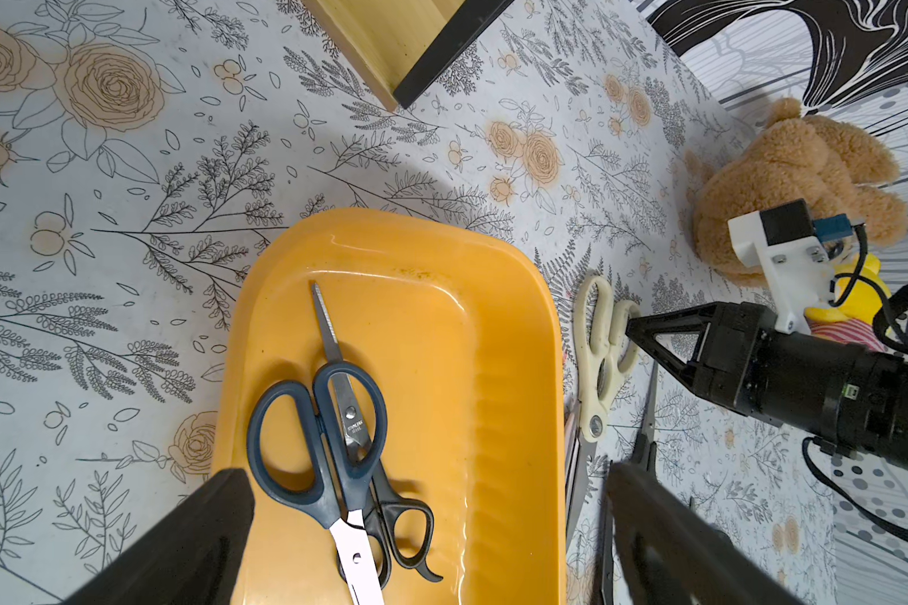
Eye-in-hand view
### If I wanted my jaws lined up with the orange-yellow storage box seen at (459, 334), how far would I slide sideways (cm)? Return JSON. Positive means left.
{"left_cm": -2.5}

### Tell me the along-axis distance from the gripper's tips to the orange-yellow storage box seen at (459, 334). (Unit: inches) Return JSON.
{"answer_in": 5.6}

